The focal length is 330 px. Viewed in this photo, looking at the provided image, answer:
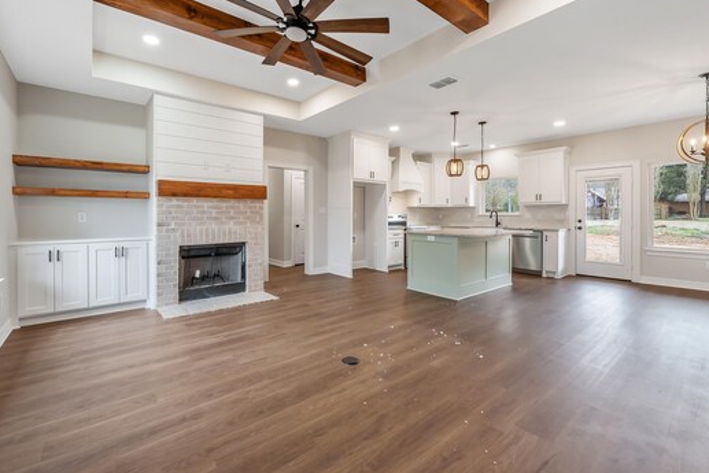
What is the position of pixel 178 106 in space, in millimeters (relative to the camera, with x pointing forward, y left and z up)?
(4073, 2333, 1728)

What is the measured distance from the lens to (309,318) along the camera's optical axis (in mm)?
3811

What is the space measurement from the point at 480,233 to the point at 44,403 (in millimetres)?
4827

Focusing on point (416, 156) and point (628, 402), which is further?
point (416, 156)

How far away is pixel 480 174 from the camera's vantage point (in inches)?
219

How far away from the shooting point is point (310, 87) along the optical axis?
4.67 meters

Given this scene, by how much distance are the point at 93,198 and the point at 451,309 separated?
4.73 metres

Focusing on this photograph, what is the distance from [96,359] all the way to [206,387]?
1.16 meters

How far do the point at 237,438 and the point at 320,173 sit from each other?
5348 mm

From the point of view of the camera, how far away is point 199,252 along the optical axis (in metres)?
4.53

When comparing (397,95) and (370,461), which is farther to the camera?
(397,95)

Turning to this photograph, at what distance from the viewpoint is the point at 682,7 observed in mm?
2644

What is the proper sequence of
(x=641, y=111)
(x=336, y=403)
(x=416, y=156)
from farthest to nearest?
(x=416, y=156) → (x=641, y=111) → (x=336, y=403)

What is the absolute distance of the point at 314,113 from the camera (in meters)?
5.06

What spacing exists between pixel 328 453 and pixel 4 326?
3.43 m

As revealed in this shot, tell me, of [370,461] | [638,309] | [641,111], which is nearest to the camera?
[370,461]

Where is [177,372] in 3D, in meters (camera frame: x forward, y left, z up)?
(2.48, 1.38, -1.04)

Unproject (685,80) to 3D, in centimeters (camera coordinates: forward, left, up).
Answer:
(413, -385, 186)

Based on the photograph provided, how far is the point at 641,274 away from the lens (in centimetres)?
625

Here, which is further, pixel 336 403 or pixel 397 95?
pixel 397 95

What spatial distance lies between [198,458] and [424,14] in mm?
3747

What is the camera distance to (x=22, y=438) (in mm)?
1695

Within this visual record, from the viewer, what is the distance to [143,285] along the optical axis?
404 cm
